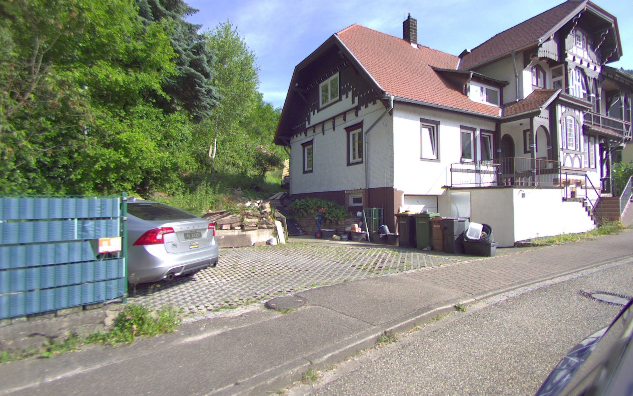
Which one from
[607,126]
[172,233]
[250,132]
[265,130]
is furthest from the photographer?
[265,130]

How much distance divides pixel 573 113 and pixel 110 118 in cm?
1818

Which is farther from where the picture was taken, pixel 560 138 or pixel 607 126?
pixel 607 126

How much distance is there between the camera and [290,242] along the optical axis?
11.1 m

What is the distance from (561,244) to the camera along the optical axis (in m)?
9.51

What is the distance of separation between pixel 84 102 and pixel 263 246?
6.20 m

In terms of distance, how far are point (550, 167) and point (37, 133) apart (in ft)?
61.3

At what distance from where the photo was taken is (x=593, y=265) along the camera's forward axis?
6858 millimetres

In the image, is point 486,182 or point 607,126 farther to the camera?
point 607,126

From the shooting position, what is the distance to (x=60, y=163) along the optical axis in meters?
9.98

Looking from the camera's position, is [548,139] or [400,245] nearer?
[400,245]

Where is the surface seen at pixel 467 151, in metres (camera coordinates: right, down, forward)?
(6.75, -1.78, 14.27)

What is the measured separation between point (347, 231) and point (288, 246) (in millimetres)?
2716

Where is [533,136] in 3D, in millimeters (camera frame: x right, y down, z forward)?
(8919, -2252, 13197)

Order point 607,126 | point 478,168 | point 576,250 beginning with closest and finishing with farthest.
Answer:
point 576,250 < point 478,168 < point 607,126

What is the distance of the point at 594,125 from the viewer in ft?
48.3

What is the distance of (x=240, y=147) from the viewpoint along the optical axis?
114 feet

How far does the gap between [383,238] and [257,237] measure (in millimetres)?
4175

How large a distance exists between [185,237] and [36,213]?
7.53ft

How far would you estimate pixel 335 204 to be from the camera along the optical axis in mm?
13518

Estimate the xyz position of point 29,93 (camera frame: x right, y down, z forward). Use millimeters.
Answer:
(-7815, -2689, 9058)

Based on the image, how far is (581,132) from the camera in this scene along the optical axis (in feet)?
48.2

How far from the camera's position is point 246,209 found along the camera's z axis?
37.6 feet
